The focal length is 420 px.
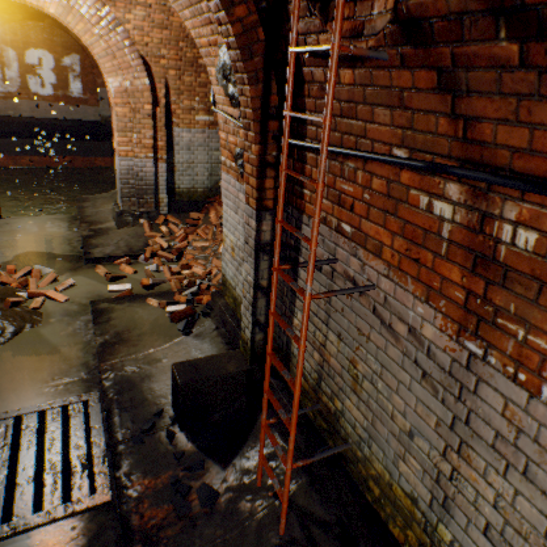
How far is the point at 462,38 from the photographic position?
1.50 meters

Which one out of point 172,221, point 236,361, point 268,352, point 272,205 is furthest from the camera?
point 172,221

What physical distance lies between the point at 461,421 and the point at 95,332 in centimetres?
485

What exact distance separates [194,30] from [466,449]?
4.41 m

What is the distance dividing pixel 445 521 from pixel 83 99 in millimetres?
23223

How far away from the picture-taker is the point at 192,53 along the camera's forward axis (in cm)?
807

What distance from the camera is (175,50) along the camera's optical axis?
794 centimetres

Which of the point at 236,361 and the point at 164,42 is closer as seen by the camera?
the point at 236,361

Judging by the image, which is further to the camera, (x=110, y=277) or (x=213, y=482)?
(x=110, y=277)

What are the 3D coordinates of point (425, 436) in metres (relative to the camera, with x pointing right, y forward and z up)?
(0.84, 2.27, -0.88)

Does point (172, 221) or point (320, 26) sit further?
point (172, 221)

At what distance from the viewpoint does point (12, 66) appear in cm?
1920

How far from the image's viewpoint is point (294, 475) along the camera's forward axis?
335cm

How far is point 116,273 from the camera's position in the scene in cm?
753

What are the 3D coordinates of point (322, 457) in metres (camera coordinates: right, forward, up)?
(0.35, 2.91, -1.24)

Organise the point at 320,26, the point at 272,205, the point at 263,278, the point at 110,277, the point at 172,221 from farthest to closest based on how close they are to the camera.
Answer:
1. the point at 172,221
2. the point at 110,277
3. the point at 263,278
4. the point at 272,205
5. the point at 320,26

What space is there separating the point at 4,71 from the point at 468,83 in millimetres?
23125

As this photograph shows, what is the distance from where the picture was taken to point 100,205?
34.9 feet

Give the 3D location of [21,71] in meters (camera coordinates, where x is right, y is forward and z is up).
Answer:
(-11.17, 19.40, 9.11)

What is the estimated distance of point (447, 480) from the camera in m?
2.15

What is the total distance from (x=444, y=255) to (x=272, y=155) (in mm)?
1852

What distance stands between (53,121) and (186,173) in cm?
1500

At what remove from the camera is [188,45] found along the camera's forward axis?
7.92m
